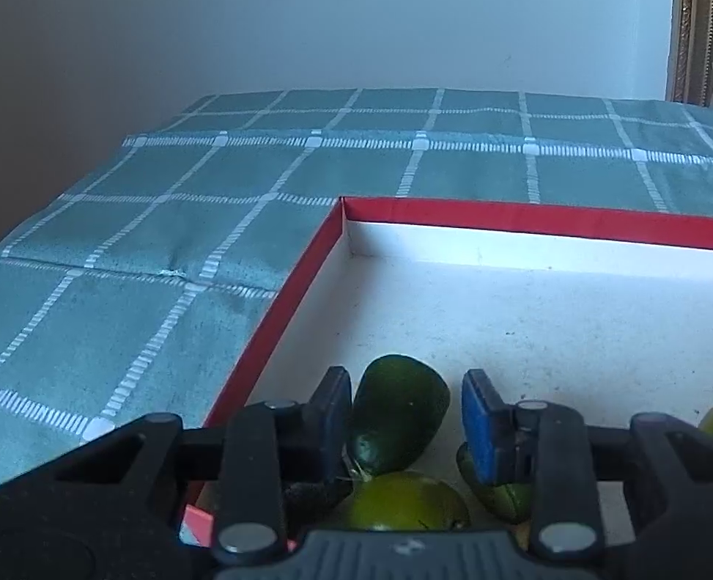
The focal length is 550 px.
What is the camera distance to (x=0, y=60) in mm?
690

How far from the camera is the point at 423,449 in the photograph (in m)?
0.176

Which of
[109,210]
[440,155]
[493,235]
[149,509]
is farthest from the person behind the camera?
[440,155]

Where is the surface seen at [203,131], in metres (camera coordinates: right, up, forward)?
(-0.145, 0.145, 0.482)

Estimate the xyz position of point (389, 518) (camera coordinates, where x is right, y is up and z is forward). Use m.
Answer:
(0.008, -0.060, 0.136)

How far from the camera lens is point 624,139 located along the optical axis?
1.404 feet

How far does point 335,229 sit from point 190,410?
4.52 inches

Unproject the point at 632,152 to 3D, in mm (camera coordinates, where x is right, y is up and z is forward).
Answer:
(223, 110, 394)

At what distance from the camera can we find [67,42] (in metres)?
0.692

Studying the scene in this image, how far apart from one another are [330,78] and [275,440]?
736 mm

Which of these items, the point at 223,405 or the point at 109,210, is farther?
the point at 109,210

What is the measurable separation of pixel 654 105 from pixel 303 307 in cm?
47.4

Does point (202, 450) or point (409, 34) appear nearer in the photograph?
point (202, 450)

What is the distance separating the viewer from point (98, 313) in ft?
0.896

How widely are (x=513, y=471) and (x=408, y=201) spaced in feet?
0.630

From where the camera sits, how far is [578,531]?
0.062m

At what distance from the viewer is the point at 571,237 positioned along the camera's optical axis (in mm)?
259

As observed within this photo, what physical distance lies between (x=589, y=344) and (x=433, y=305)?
0.244ft

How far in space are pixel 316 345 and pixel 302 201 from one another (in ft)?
0.500

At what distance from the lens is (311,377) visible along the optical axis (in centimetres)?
22.2

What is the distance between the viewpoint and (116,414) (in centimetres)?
21.5

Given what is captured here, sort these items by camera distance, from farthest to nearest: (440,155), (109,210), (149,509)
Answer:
(440,155) > (109,210) > (149,509)
